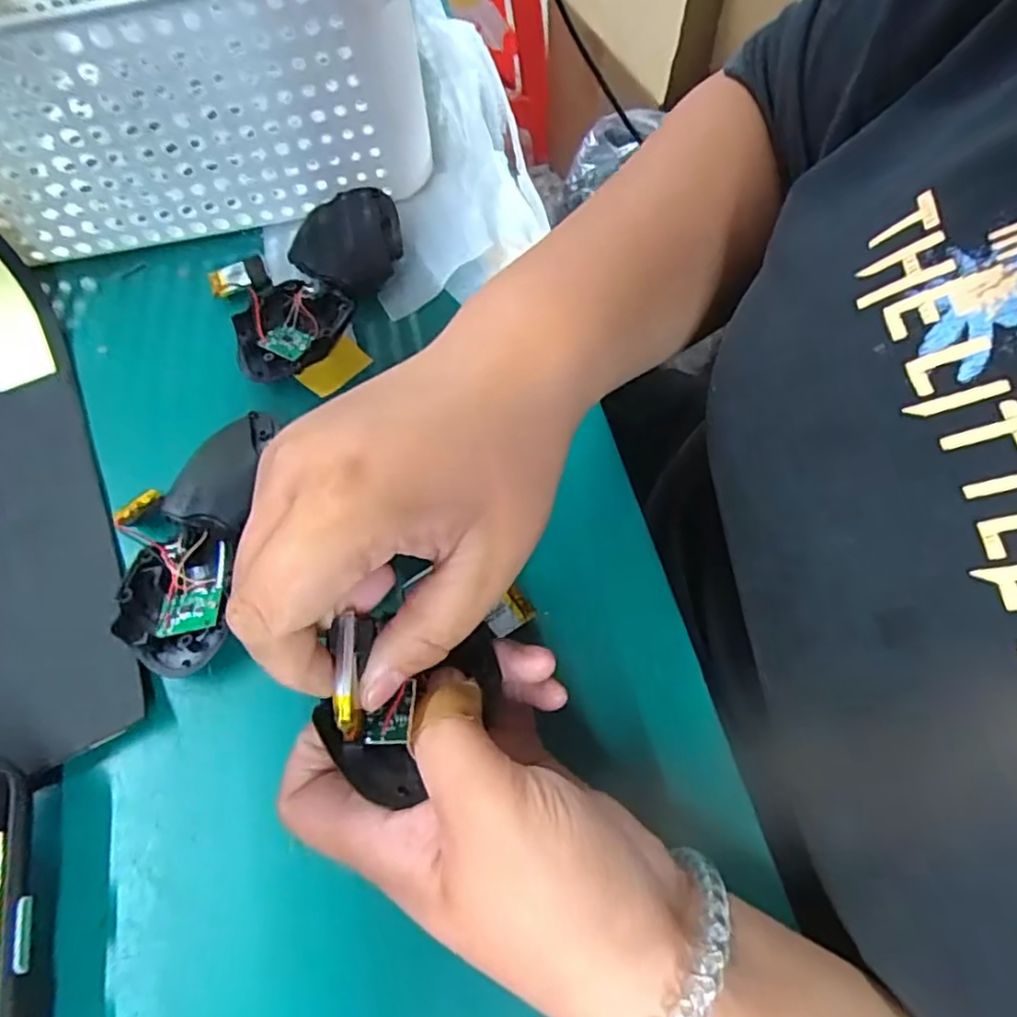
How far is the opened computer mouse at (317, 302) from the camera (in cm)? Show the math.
Endpoints: (235, 338), (401, 231)
Physical size ~ 10.2 cm
Size in pixels = sqrt((401 - 235)**2 + (338 - 231)**2) = 197 px
Focal length ~ 640 px
Depth = focal length * physical size / size in pixels = 640 * 10.2 / 197 = 33.1 cm
